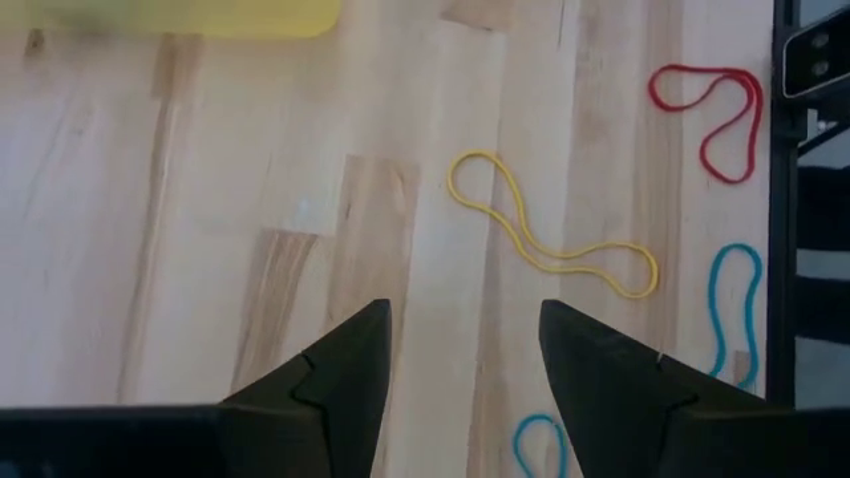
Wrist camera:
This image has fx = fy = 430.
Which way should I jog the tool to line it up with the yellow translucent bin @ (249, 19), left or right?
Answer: left
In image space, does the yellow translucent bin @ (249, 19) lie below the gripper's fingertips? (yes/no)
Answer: no
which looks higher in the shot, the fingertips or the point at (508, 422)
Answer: the fingertips
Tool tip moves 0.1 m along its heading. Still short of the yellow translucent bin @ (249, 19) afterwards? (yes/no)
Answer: yes
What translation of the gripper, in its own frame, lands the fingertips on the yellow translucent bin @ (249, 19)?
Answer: left: 0.114 m, up: 0.093 m and forward: 0.178 m
